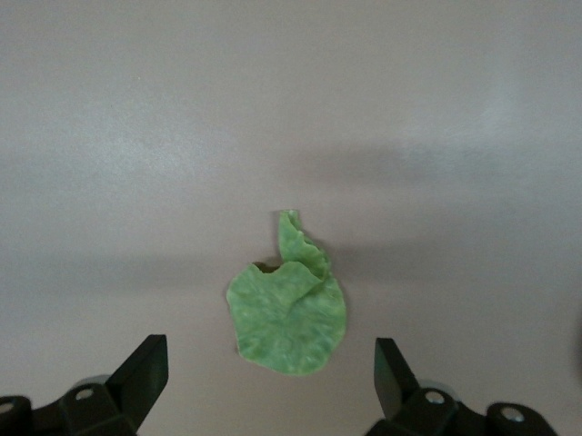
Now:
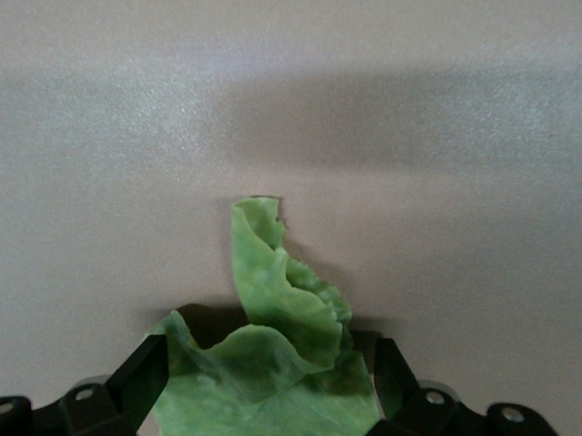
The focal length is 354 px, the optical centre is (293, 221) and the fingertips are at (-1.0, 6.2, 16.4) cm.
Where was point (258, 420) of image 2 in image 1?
[288, 319]
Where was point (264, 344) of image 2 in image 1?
[294, 270]
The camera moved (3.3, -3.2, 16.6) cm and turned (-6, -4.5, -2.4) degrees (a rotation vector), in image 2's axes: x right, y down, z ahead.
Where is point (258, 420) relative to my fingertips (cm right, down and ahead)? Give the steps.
In image 1: (288, 319)
Lens distortion: small
With the camera's turn undone = (288, 319) rotated by (6, 4.5, 2.4) degrees = (312, 280)
Parallax in y = 280 - 420 = -140 px
Pixels from centre = 280 - 221 = 59 px
Depth = (focal length * move down - pixels from centre * move ahead) / parallax = (354 * (-3.2) - 59 * 16.6) / (-140) = (-1132.8 - 979.4) / (-140) = -2112.2 / (-140) = 15.1 cm
Right of the camera = (x - centre x) * depth / focal length = (258 - 293) * 15.1 / 354 = -1.5 cm
Down from the camera = (y - centre y) * depth / focal length = (420 - 221) * 15.1 / 354 = 8.5 cm
Offset = (right, down, depth) - fingertips = (-1.5, 8.5, 15.1) - (-1.0, 6.2, 16.4) = (-0.5, 2.3, -1.3) cm
If I closed now, would that point be between the fingertips? no
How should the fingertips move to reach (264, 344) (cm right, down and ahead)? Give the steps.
In image 1: (294, 270)
Lens distortion: small
With the camera's turn undone = (294, 270) rotated by (6, 4.5, 2.4) degrees = (320, 233)
Parallax in y = 233 - 344 = -111 px
Pixels from centre = 233 - 221 = 12 px
Depth = (focal length * move down - pixels from centre * move ahead) / parallax = (354 * (-3.2) - 12 * 16.6) / (-111) = (-1132.8 - 199.2) / (-111) = -1332 / (-111) = 12.0 cm
Right of the camera = (x - centre x) * depth / focal length = (264 - 293) * 12.0 / 354 = -1.0 cm
Down from the camera = (y - centre y) * depth / focal length = (344 - 221) * 12.0 / 354 = 4.2 cm
Offset = (right, down, depth) - fingertips = (-1.0, 4.2, 12.0) - (-1.0, 6.2, 16.4) = (0.0, -2.0, -4.4) cm
If I closed now, would that point be between the fingertips? no
